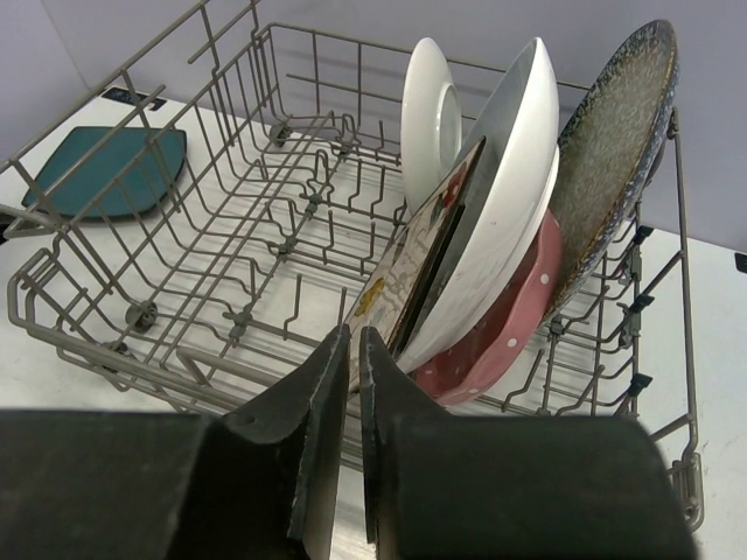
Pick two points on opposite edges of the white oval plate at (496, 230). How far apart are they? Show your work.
True size ~ 16.4 cm
Opposite edges: (453, 344), (544, 46)
Size in the image = sqrt((544 - 453)**2 + (344 - 46)**2) = 312 px
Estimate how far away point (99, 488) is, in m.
0.031
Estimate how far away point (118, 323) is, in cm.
50.0
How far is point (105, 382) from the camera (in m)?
0.457
